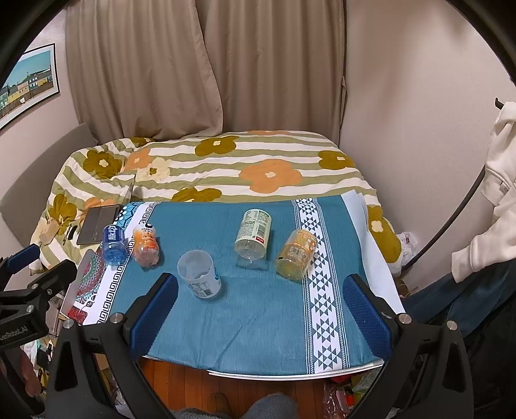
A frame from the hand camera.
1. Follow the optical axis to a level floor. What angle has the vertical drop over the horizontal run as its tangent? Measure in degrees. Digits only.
42
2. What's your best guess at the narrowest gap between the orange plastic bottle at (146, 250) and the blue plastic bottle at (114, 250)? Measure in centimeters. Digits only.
3.3
